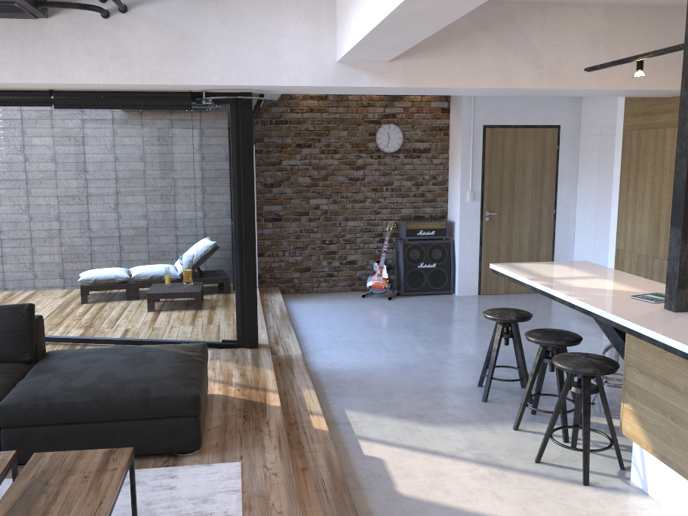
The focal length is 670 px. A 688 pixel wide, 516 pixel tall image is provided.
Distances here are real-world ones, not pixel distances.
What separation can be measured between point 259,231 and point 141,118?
323 centimetres

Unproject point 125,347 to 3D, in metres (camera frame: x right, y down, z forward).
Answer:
(-1.38, 0.57, 4.21)

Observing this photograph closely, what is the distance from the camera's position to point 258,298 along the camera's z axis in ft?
24.4

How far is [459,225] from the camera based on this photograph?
8384mm

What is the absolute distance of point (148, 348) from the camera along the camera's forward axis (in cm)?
416

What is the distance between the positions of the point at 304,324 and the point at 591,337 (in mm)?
2887

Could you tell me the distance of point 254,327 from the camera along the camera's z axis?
5465mm

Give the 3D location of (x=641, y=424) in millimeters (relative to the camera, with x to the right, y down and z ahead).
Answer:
(1514, 847, 3410)

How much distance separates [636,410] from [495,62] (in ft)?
8.89

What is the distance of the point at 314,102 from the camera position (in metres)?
8.32

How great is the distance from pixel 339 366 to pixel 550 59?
116 inches

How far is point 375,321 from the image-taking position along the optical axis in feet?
23.6

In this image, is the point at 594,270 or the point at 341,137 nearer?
the point at 594,270

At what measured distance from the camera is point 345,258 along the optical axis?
867 centimetres

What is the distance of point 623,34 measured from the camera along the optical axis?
508 centimetres

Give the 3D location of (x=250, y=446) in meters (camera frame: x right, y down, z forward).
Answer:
(-0.51, 1.03, 3.63)

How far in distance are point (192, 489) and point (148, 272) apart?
2.75 m

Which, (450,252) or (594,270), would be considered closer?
(594,270)

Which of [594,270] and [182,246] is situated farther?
[182,246]

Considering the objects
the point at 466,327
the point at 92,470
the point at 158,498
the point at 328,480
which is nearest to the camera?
the point at 92,470

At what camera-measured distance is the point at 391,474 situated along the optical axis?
12.2ft

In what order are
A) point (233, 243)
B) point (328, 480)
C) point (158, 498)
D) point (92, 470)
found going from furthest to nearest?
point (233, 243), point (328, 480), point (158, 498), point (92, 470)

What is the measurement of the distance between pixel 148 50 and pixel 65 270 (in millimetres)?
2138
